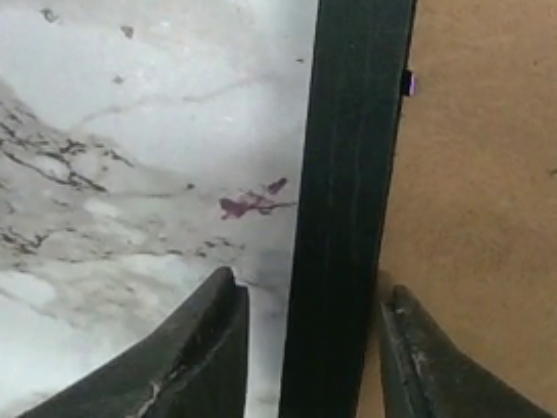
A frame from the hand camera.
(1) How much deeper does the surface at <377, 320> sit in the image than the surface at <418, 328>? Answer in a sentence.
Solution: The depth offset of the surface at <377, 320> relative to the surface at <418, 328> is 3.5 cm.
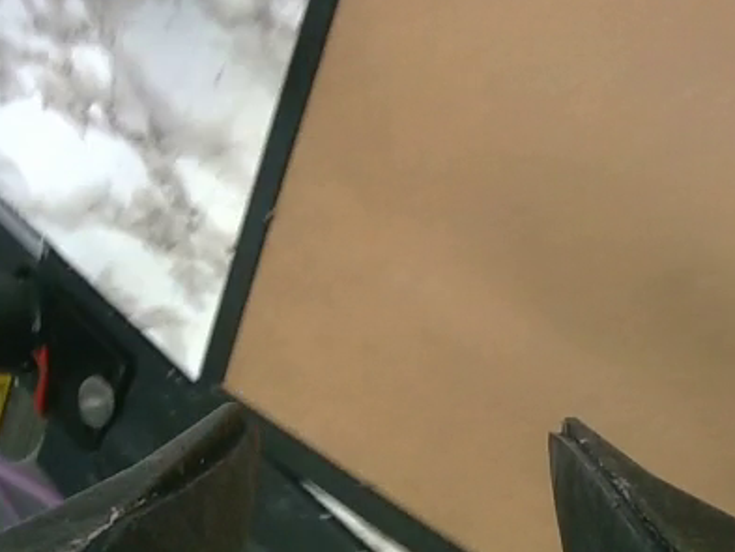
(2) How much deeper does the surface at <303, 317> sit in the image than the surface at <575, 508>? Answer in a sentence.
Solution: The depth offset of the surface at <303, 317> relative to the surface at <575, 508> is 23.3 cm.
